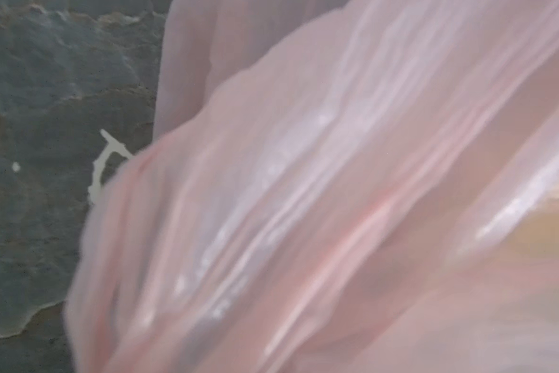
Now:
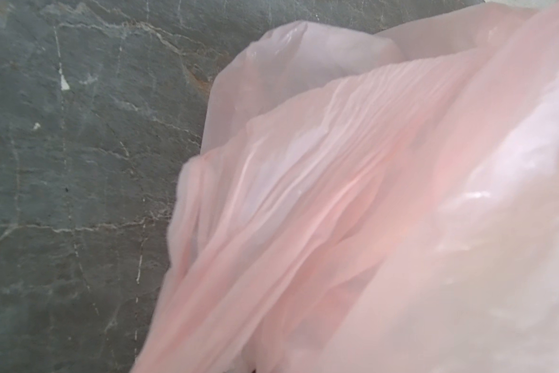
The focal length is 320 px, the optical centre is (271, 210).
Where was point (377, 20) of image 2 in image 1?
out of view
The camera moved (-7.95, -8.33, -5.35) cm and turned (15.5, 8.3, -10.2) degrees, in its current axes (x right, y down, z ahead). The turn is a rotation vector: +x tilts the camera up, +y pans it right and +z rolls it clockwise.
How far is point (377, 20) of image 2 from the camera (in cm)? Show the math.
In image 1: out of view, so can't triangulate
Estimated depth ≈ 21.7 cm
